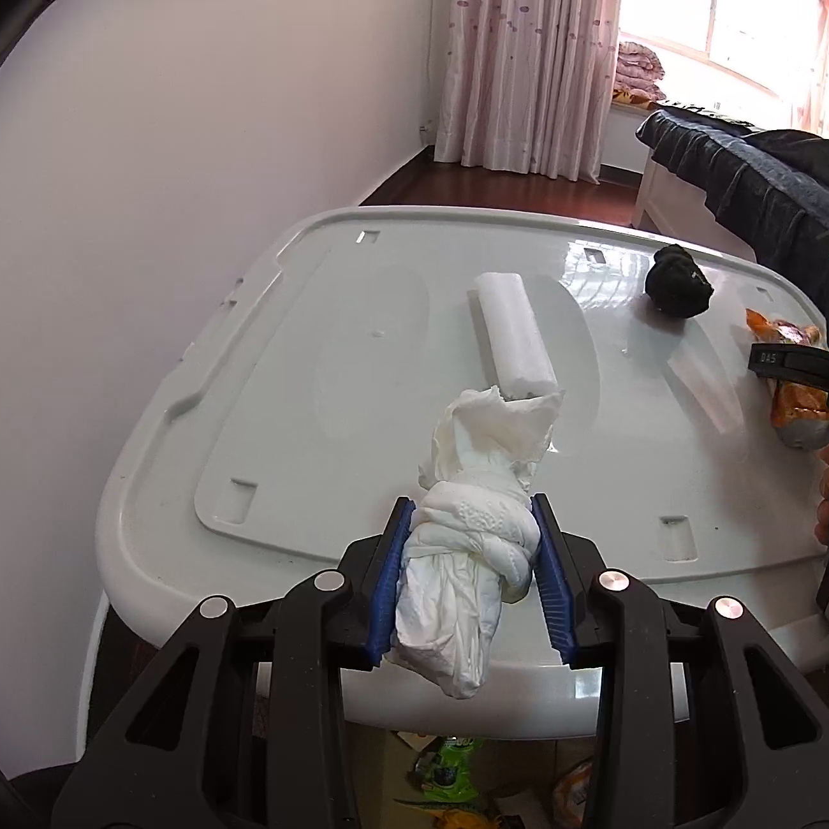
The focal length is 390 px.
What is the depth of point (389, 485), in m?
0.187
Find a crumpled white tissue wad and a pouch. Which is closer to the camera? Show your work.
Crumpled white tissue wad: at (471, 511), depth: about 9.5 cm
Pouch: at (796, 409), depth: about 19.7 cm
Depths: 9.5 < 19.7
Closer: crumpled white tissue wad
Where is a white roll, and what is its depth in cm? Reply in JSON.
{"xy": [516, 338], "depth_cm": 24.3}
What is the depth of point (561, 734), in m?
0.115
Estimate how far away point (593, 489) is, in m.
0.190
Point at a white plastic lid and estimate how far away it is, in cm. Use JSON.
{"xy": [267, 396], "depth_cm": 21.9}
